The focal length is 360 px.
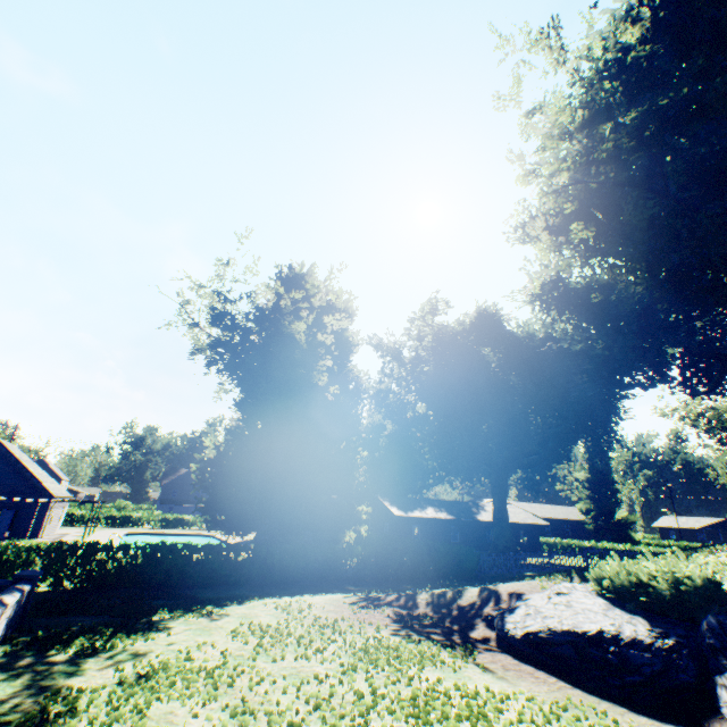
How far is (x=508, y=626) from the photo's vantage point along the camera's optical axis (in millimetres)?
8625

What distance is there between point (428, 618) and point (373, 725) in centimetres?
611

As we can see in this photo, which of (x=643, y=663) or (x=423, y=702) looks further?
(x=643, y=663)

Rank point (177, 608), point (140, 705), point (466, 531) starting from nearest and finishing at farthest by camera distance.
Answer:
point (140, 705), point (177, 608), point (466, 531)

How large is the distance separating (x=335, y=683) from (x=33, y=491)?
3877cm

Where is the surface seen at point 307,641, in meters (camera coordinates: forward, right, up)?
(8.18, -1.27, -6.25)

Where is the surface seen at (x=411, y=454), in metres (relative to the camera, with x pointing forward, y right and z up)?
(41.53, 5.52, -10.45)

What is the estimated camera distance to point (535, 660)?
7824 millimetres

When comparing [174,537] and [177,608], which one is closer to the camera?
[177,608]

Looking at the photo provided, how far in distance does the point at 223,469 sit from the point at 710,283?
29.1 m

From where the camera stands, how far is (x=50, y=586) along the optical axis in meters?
14.4

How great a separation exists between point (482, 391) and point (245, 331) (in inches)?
1190

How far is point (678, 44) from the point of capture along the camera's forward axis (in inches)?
516

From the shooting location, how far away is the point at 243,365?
22.9m

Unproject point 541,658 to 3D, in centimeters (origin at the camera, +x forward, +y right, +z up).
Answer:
(770, 377, -624)

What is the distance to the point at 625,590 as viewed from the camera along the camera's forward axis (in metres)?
8.16

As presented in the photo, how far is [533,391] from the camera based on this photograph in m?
35.8

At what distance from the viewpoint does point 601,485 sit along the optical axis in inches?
2368

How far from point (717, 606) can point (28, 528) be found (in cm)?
4067

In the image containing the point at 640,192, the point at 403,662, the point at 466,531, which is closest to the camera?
the point at 403,662

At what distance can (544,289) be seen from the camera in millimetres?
27812

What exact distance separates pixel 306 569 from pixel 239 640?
1223 centimetres

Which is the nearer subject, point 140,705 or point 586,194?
point 140,705
